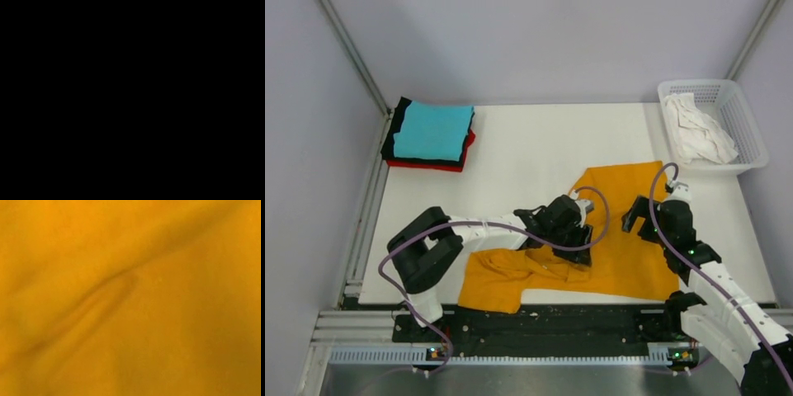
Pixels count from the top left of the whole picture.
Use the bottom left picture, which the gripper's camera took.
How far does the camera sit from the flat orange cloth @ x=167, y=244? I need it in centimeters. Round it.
22 cm or so.
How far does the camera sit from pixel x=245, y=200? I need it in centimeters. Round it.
21 cm or so.
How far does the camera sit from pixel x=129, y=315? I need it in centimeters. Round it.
22 cm or so.
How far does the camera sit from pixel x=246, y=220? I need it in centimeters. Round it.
21 cm or so.
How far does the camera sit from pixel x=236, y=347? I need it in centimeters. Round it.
20 cm or so.
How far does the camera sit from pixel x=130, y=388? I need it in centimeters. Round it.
22 cm or so.
